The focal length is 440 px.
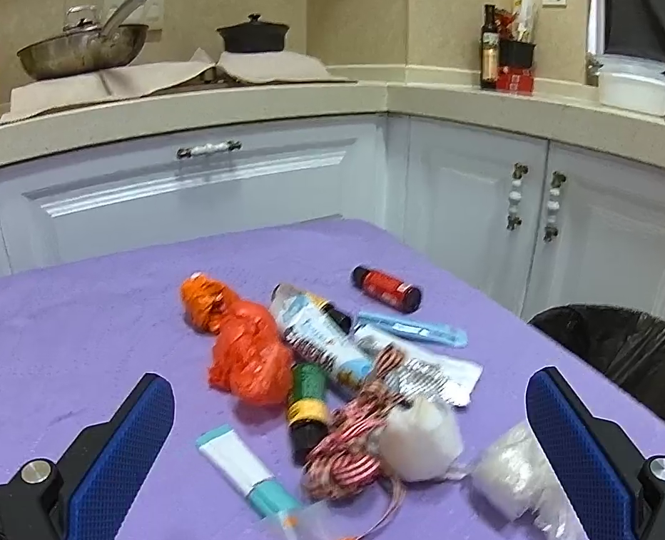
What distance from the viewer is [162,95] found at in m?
0.657

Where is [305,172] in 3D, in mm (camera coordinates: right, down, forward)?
(-55, -196, 875)

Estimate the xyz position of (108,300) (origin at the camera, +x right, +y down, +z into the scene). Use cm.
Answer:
(-22.3, 3.2, 39.5)

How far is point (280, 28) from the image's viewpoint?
97.2 centimetres

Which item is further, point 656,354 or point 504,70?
point 504,70

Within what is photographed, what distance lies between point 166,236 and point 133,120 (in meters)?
0.220

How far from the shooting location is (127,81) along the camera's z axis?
2.296 ft

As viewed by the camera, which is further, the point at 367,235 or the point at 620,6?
the point at 620,6

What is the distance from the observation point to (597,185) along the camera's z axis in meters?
0.577

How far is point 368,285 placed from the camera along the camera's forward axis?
393 mm

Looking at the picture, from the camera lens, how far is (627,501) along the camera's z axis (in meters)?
0.058

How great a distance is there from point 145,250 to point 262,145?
0.373m

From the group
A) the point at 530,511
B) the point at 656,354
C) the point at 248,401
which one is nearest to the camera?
the point at 530,511

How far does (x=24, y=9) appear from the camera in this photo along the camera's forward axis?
823 mm

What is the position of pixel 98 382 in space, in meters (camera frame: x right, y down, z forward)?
(-0.173, 0.084, 0.283)

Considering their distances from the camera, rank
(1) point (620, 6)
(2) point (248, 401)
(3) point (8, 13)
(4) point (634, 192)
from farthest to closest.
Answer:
(1) point (620, 6), (3) point (8, 13), (4) point (634, 192), (2) point (248, 401)

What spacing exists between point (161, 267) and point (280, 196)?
0.434 metres

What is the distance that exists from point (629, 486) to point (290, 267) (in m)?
0.413

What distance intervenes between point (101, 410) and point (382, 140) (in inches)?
32.94

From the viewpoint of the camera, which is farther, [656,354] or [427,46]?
[427,46]

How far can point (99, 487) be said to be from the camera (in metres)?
0.070

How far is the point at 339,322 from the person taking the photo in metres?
0.332

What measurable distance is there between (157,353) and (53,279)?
22.7cm
